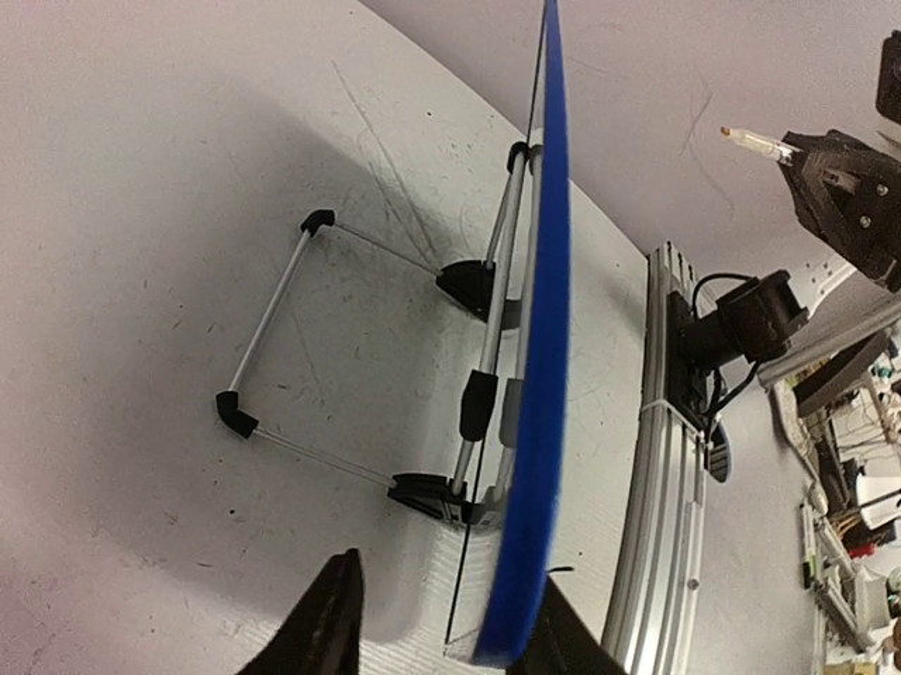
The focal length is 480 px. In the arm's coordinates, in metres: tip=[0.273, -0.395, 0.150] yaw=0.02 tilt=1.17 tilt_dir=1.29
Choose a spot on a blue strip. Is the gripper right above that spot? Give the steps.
Blue strip: at (521, 575)
Going straight down, the gripper lands at: (266, 591)
Offset right in the image ≈ -0.021 m, ignoring height (the point only appears right of the landing spot because of the viewpoint)
Offset up in the image ≈ -0.008 m, ignoring height (the point only appears above the landing spot because of the viewpoint)
Image right, in the arm's axes = (cos(yaw), sin(yaw)) = (cos(0.02), sin(0.02)) = (1.000, 0.020)
Image up, in the arm's axes = (-sin(yaw), cos(yaw)) = (-0.020, 1.000)
Move = offset right × image right + offset up × image up = -0.021 × (1.000, 0.020) + (-0.008) × (-0.020, 1.000) = (-0.021, -0.008) m
New position = tip + move = (0.273, -0.395) + (-0.021, -0.008) = (0.252, -0.403) m
Length of the move = √((-0.021)² + (-0.008)²) = 0.022 m
Lined up (within 0.02 m)? 0.022 ≥ 0.02, so no
